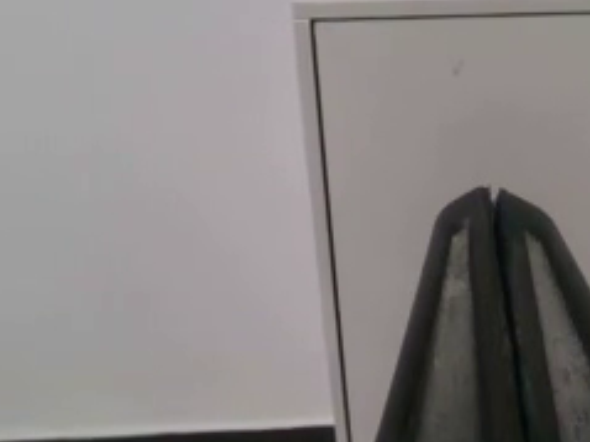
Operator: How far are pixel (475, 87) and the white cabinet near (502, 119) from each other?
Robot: About 0.031 meters apart.
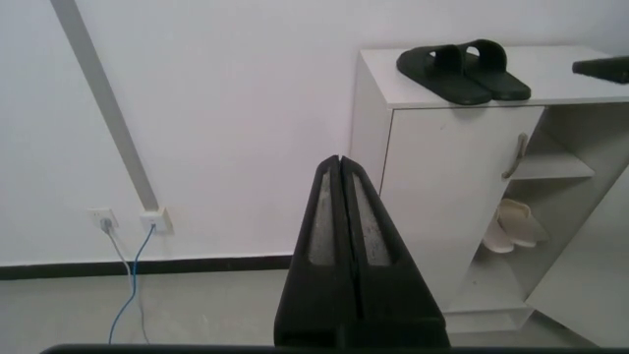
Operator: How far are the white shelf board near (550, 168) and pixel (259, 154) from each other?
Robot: About 0.731 meters apart.
